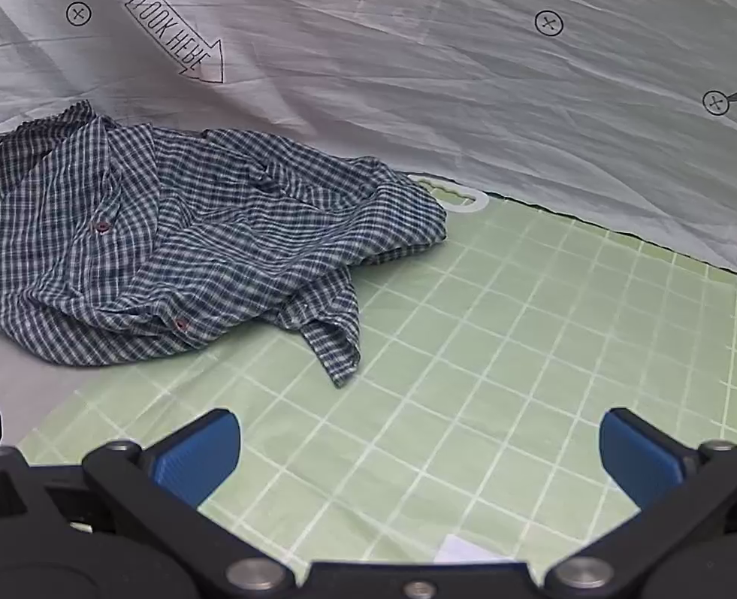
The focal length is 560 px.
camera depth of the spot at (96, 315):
40.5 centimetres
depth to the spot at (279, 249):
50.3 centimetres
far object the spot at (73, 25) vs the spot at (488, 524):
the spot at (73, 25)
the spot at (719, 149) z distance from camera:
47.7 centimetres
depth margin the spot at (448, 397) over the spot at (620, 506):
7.6 centimetres
